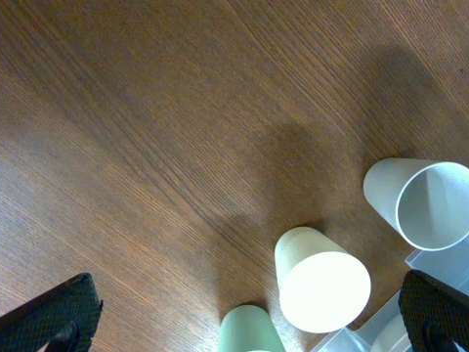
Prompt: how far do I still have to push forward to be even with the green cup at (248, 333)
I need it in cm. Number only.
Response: 13.0

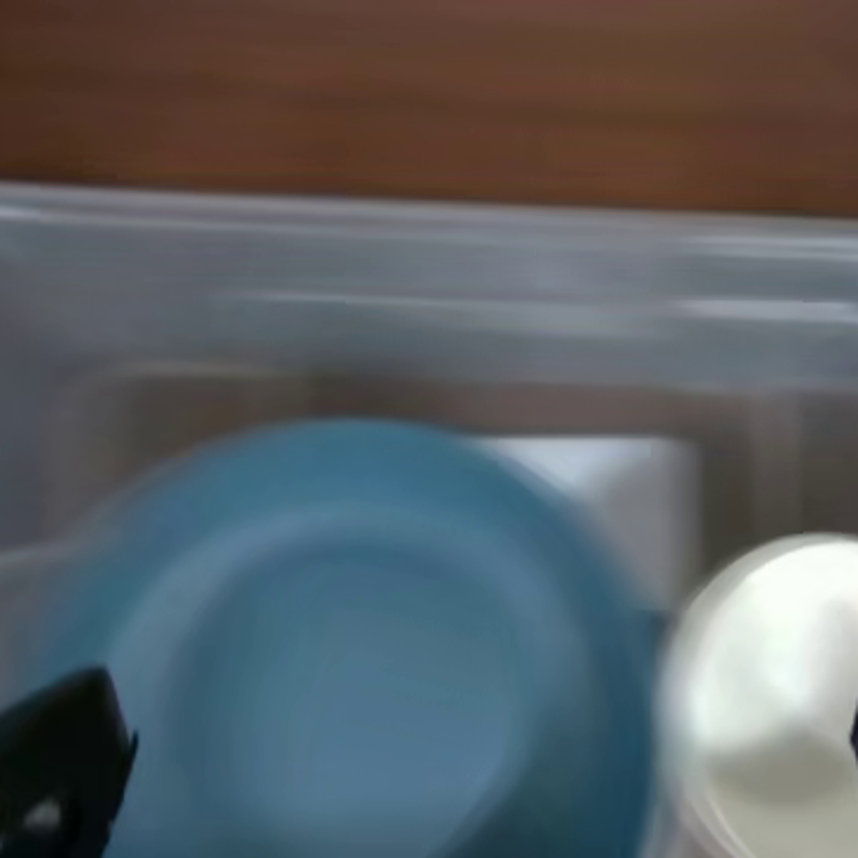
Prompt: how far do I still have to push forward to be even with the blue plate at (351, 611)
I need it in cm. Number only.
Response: 15.1

